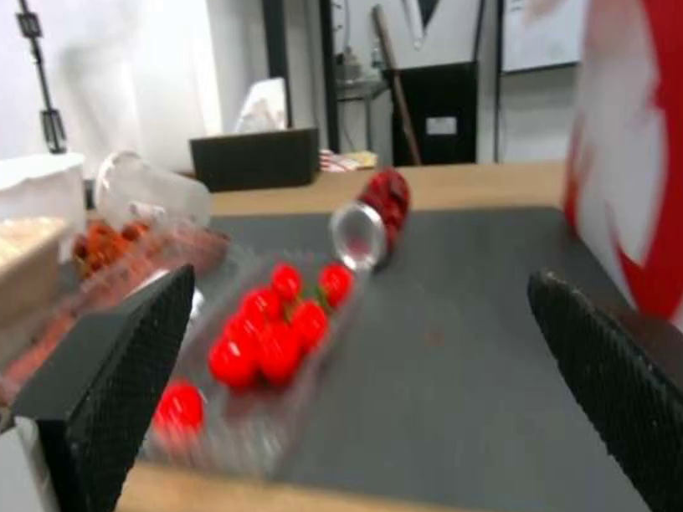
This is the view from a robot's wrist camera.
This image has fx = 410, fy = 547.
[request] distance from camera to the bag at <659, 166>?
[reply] 0.251 m.
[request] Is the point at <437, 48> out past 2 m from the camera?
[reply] Yes.
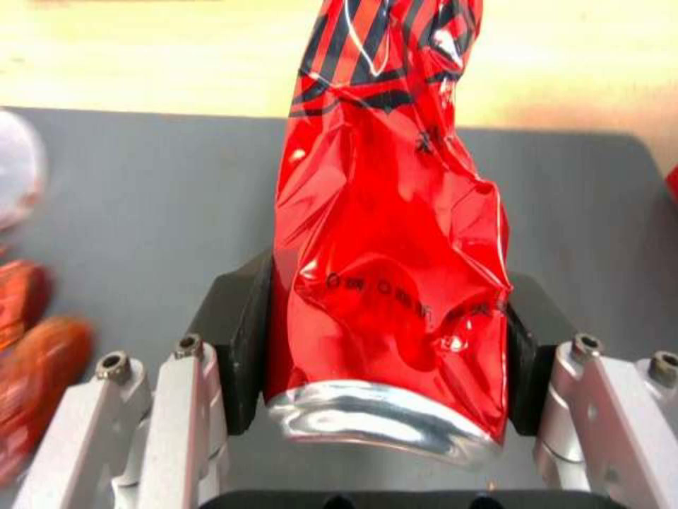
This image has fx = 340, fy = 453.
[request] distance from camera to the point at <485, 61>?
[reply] 0.335 m.
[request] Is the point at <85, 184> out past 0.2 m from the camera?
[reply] Yes.
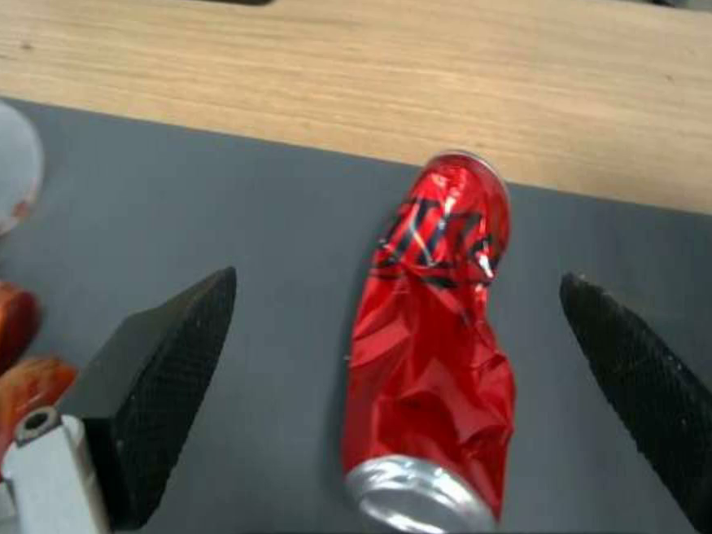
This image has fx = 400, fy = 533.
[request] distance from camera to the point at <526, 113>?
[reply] 0.315 m.
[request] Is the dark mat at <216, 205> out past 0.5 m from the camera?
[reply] No.
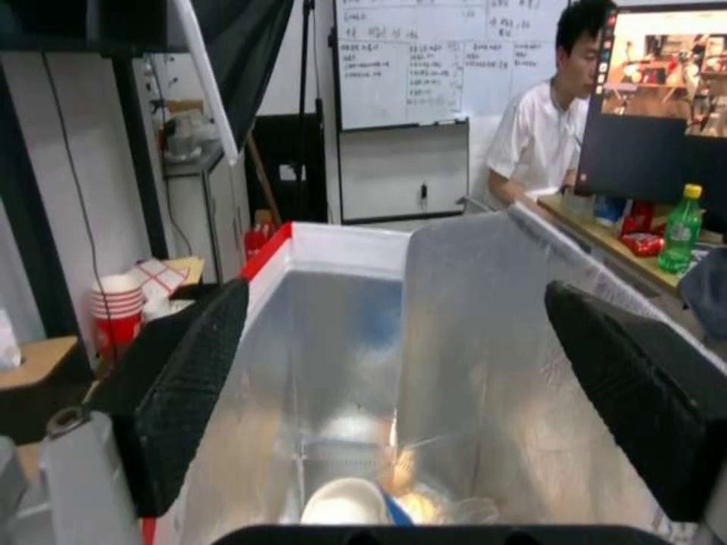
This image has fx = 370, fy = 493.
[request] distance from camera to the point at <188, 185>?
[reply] 1.540 m.
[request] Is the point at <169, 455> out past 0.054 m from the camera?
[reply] Yes.
